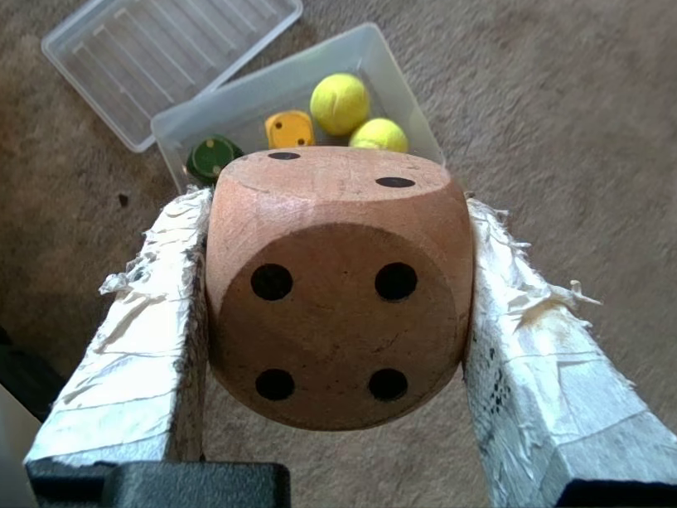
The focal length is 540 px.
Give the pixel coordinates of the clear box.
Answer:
(240, 105)

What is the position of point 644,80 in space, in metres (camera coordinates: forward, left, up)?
(0.689, -0.375, 0.215)

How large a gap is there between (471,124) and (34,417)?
1.815ft

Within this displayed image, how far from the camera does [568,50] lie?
68.1cm

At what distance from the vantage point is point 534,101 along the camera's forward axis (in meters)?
0.670

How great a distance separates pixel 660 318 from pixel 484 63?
1.210 feet

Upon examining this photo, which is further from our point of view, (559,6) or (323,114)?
(559,6)

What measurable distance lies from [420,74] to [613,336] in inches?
15.19

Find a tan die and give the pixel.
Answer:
[336, 287]

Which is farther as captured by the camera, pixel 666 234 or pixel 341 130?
pixel 666 234

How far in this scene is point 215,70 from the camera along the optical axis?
0.627 metres

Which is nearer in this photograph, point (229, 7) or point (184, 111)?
point (184, 111)

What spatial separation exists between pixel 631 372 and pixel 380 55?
1.530 feet

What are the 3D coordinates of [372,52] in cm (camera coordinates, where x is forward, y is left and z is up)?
(58.7, -3.5, 22.2)

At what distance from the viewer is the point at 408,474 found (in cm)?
61.6

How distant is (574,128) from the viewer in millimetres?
673

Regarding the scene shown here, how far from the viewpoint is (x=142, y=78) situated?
2.024 feet

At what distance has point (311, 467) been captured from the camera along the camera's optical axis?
603mm

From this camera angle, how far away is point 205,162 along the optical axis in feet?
1.857
